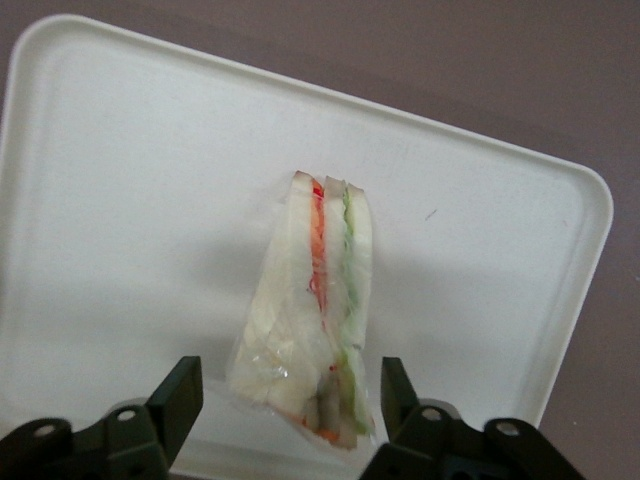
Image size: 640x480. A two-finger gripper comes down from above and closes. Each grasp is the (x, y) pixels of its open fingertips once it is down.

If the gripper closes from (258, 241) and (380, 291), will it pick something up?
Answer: Yes

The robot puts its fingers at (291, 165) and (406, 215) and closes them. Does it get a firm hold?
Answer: No

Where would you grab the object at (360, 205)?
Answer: [[246, 264], [384, 302]]

